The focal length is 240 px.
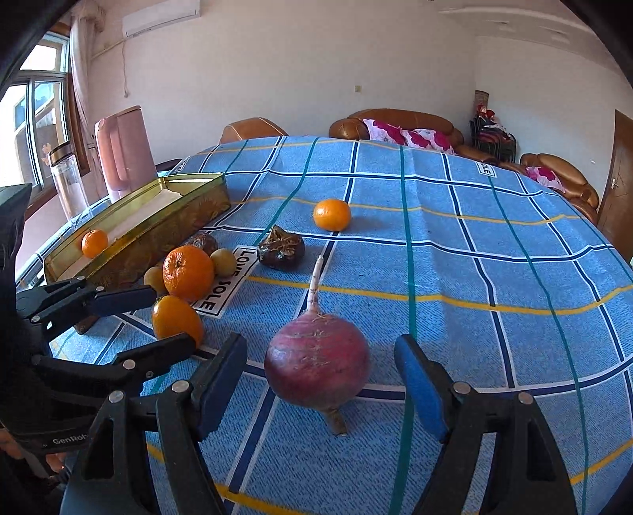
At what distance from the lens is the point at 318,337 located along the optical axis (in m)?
0.10

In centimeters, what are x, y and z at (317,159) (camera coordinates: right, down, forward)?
(-0.4, -18.9, 37.7)

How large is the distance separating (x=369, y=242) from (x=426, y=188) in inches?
6.38

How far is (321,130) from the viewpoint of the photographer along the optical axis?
2.44 metres

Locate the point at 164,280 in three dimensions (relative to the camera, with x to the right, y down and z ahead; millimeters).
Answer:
(-127, 6, 170)

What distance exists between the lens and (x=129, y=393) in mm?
77

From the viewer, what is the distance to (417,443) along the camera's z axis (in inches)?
3.79

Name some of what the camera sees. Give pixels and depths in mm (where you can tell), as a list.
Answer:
- air conditioner [159, 16]
- sunlit window [36, 118]
- radish [316, 364]: 94 mm

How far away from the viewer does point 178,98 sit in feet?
5.31

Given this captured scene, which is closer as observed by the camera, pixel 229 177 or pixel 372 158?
pixel 372 158

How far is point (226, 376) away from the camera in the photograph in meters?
0.09

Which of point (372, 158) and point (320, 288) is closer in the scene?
point (320, 288)

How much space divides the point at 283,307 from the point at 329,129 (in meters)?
2.82

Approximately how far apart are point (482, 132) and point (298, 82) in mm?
2769

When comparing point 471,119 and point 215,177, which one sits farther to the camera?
point 471,119

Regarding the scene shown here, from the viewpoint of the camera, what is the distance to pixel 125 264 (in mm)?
195

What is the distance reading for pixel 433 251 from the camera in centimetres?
22.1

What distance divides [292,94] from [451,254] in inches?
104.91
